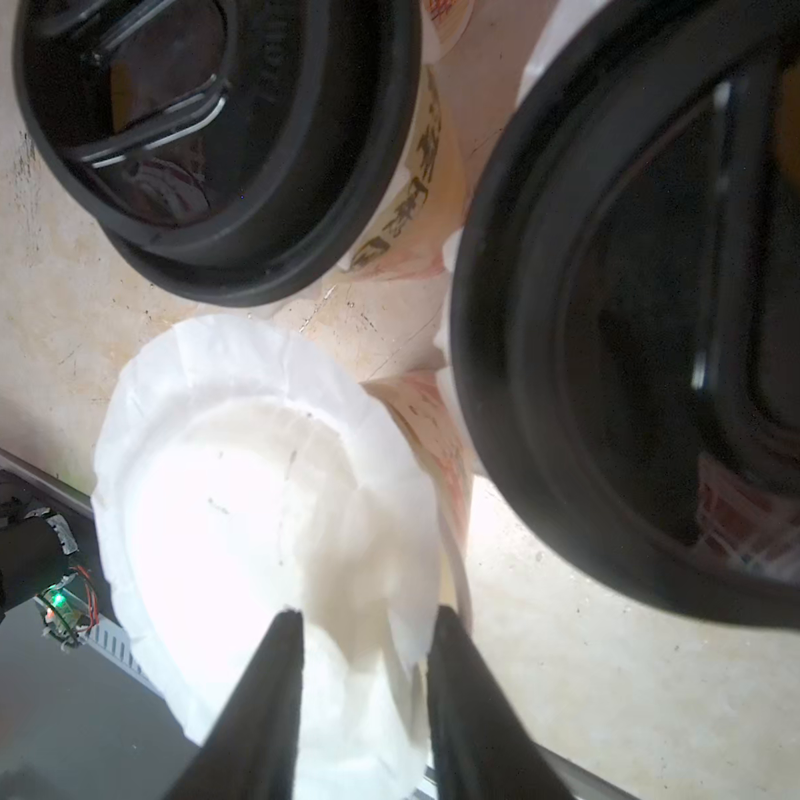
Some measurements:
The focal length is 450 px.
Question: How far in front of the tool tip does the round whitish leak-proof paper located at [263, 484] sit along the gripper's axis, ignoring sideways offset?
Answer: About 2.6 cm.

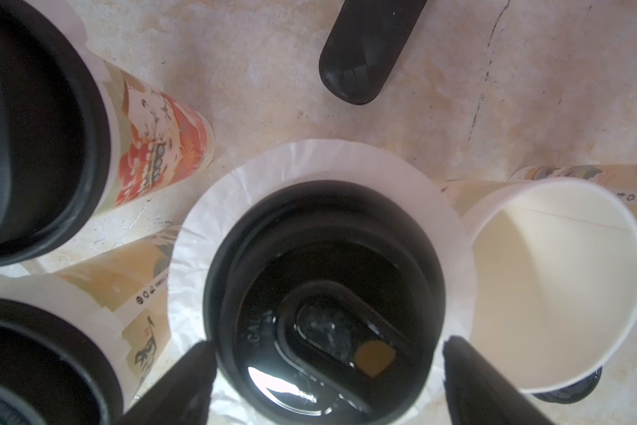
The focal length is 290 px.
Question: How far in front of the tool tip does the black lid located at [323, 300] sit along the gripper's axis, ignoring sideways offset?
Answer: About 0.7 cm.

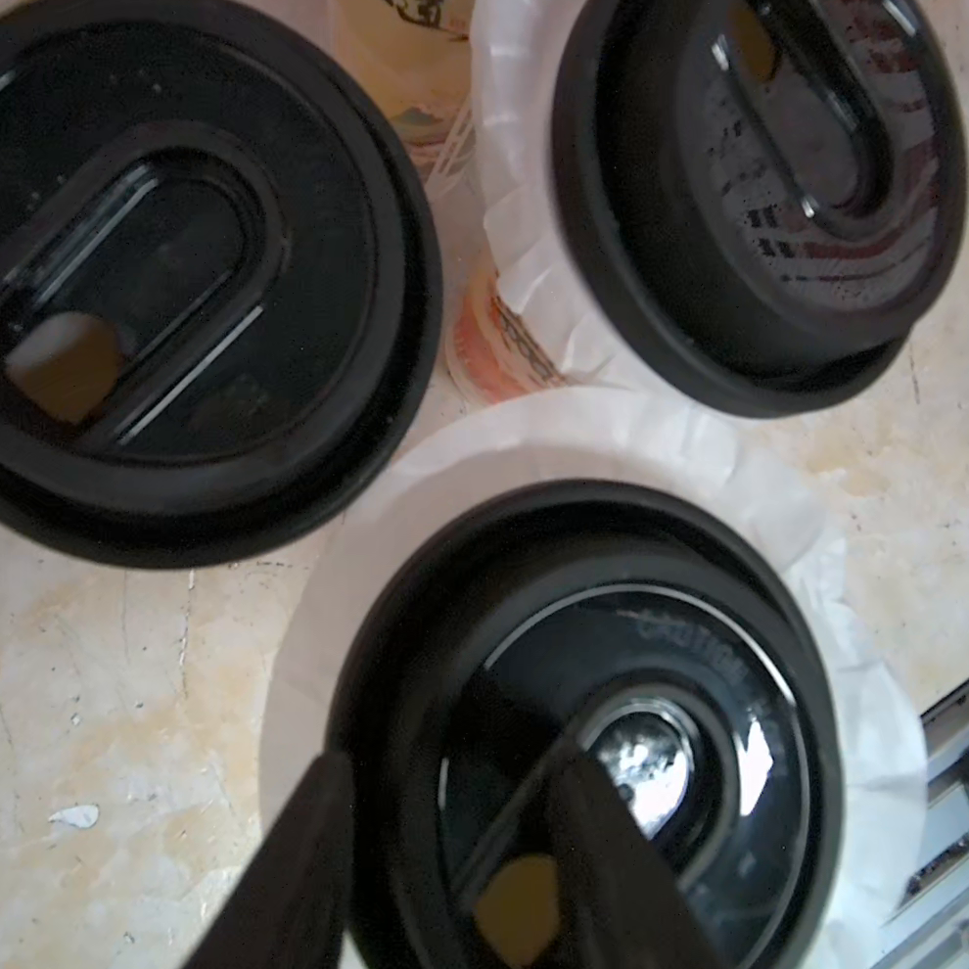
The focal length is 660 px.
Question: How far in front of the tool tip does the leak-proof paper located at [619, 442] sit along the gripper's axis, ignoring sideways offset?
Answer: About 4.2 cm.

